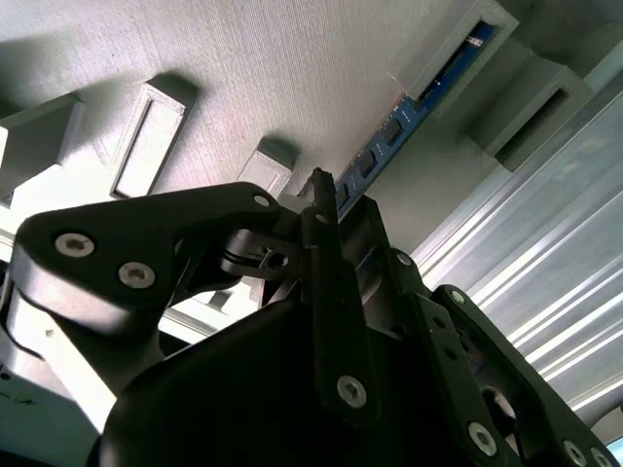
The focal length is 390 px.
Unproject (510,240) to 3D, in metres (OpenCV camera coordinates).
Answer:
(0.099, 0.005, 0.190)

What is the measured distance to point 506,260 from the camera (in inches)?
7.74

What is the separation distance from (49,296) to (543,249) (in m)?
0.206

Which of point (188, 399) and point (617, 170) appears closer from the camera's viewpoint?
point (188, 399)

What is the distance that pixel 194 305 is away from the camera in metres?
0.224

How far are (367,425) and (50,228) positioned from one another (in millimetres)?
68

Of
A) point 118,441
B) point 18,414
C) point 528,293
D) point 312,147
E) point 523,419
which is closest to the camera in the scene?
point 118,441

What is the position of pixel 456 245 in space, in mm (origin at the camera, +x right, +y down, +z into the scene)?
(73, 8, 193)

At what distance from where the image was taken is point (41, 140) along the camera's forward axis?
0.478 feet

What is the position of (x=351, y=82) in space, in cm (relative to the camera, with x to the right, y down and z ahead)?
(1.6, -5.7, 14.8)

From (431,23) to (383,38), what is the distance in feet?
0.057

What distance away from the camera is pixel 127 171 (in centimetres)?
16.1

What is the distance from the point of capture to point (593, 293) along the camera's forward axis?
8.12 inches

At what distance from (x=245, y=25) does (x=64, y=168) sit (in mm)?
105

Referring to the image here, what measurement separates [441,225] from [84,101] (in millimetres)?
166

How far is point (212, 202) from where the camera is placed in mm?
102

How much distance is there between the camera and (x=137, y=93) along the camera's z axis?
0.152m

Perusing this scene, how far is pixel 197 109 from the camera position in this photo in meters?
0.155

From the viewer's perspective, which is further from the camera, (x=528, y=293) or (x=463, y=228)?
(x=528, y=293)

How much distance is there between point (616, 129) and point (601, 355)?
0.483ft

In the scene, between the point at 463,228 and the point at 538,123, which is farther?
the point at 463,228

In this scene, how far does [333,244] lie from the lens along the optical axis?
10.9 centimetres

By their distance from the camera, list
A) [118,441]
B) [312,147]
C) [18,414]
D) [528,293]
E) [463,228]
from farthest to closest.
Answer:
[18,414], [528,293], [463,228], [312,147], [118,441]
